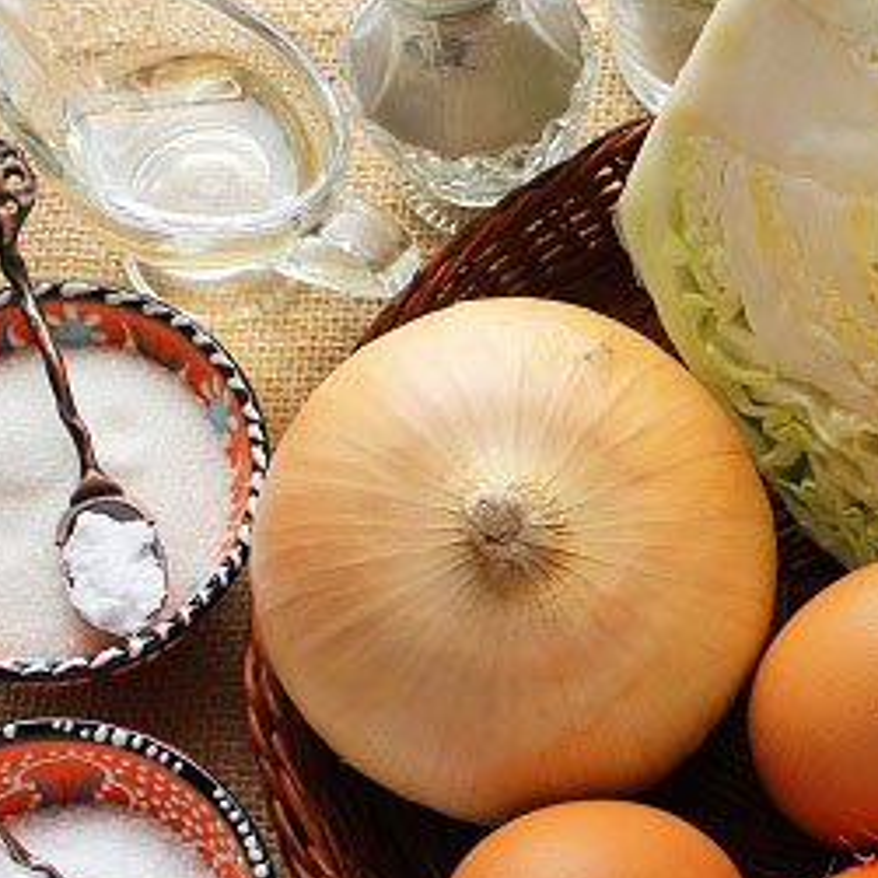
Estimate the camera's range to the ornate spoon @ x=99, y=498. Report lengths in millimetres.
Roughly 705 millimetres
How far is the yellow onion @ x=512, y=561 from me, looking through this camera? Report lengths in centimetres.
Roughly 64.4 centimetres
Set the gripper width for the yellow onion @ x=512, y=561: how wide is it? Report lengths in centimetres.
Roughly 9.4 centimetres
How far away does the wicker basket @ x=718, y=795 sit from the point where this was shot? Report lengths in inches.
Roughly 27.5 inches
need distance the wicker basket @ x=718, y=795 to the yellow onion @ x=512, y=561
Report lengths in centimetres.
Roughly 8.0 centimetres
